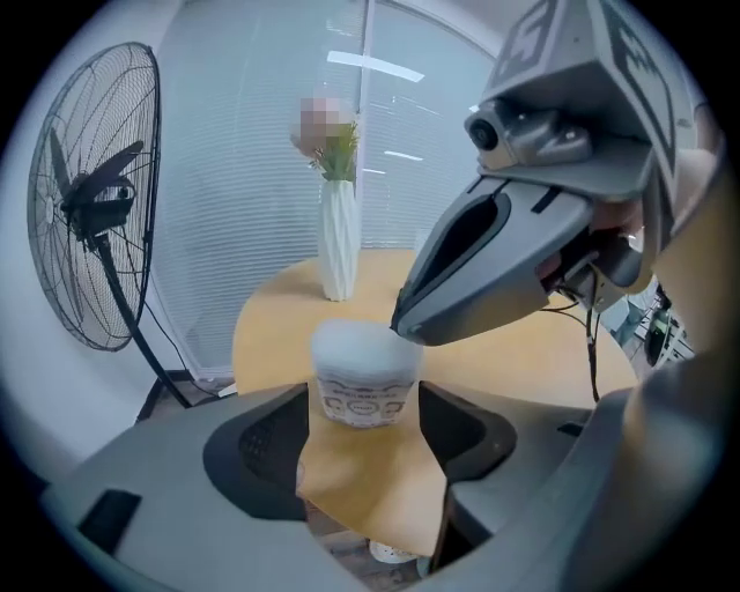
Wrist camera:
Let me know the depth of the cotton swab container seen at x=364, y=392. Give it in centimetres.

about 10.2 cm

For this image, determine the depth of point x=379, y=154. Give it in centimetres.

about 68.5 cm

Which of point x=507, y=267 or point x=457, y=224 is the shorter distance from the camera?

point x=507, y=267

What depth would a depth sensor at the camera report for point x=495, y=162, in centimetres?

about 8.2 cm

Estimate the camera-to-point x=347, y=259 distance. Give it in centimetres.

about 29.2 cm

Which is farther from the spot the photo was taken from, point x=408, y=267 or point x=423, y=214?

point x=423, y=214

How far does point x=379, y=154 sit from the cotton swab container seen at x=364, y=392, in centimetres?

about 93.6 cm

